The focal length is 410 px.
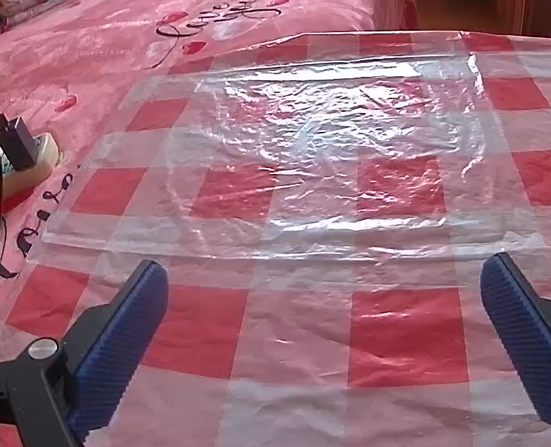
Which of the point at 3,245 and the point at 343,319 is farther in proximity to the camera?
the point at 3,245

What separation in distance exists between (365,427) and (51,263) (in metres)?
0.235

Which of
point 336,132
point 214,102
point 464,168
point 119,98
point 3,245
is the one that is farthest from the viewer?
point 119,98

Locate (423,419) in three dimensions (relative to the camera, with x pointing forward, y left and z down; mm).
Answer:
(160, -61, 90)

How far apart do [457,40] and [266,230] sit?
0.996ft

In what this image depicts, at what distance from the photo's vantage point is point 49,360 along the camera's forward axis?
0.235 feet

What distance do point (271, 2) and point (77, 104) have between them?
48.6 cm

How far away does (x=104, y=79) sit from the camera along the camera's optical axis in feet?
2.365

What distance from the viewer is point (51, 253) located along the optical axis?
0.277 m

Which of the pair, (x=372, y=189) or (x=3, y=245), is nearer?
(x=372, y=189)

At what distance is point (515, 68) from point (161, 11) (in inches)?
37.05

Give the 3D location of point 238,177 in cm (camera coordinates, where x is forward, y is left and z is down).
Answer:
(29.7, 2.7, -3.3)

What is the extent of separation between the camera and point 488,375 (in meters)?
0.165

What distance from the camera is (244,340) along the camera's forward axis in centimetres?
20.8

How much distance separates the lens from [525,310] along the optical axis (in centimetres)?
8.1

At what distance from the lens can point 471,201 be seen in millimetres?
238

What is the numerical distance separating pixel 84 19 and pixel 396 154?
1.281 m

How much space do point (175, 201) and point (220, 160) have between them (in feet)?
0.164

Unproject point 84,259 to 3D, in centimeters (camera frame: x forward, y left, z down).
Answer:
(26.8, 13.4, 3.0)

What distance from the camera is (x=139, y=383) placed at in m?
0.200

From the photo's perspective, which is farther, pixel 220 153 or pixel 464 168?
pixel 220 153

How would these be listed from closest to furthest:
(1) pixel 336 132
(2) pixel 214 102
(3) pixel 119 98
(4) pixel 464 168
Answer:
(4) pixel 464 168 < (1) pixel 336 132 < (2) pixel 214 102 < (3) pixel 119 98

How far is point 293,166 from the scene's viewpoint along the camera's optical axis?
0.294 m
